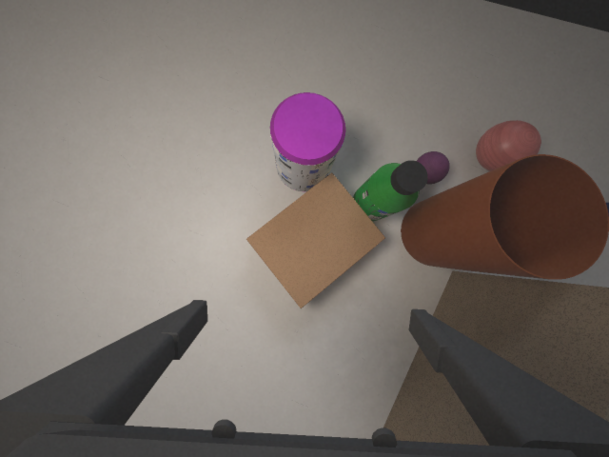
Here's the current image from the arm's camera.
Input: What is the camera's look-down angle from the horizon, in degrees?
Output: 83°
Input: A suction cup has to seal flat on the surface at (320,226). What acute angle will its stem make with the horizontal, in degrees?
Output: 90°
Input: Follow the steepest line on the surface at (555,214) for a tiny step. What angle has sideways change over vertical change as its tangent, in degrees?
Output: 0°
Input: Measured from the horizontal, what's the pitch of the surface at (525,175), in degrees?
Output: 90°
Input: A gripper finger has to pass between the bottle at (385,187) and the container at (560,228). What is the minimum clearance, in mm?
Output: 23 millimeters
